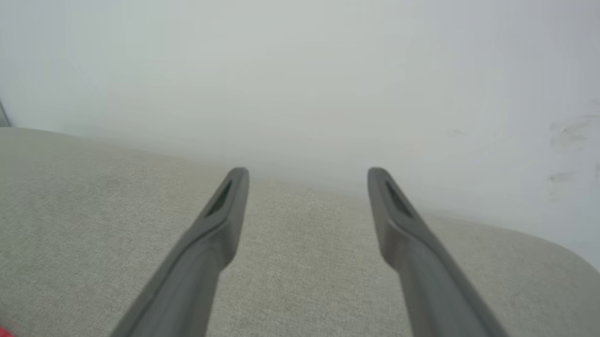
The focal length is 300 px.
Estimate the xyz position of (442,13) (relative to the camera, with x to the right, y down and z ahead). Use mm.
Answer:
(226, -247, 464)

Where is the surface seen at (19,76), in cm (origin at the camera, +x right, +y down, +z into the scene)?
(-74.7, -24.4, 77.6)

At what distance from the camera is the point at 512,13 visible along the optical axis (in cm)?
43.9

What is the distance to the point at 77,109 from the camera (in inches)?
30.52

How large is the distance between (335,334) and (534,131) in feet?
1.635

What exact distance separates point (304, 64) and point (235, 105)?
0.571 ft

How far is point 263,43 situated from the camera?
0.559 meters

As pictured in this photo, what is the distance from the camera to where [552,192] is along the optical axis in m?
0.555

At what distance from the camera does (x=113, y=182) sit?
17.26 inches

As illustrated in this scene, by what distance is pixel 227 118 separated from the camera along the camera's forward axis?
0.656 metres

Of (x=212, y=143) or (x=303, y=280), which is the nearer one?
(x=303, y=280)

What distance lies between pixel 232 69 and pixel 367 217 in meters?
0.393

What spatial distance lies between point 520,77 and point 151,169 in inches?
24.32

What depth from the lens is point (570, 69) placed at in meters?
0.453

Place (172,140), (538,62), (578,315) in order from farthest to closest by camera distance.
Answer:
(172,140) → (538,62) → (578,315)

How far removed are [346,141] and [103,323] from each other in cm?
47.8

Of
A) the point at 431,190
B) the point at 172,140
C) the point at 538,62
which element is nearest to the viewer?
the point at 538,62

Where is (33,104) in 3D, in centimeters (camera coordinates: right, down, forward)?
(-73.7, -17.7, 81.5)

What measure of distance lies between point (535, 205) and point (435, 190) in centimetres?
19.1

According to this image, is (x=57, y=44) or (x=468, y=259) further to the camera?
(x=57, y=44)

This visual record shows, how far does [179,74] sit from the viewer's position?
0.638 metres

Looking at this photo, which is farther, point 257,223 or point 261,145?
point 261,145

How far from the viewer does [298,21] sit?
0.525 metres
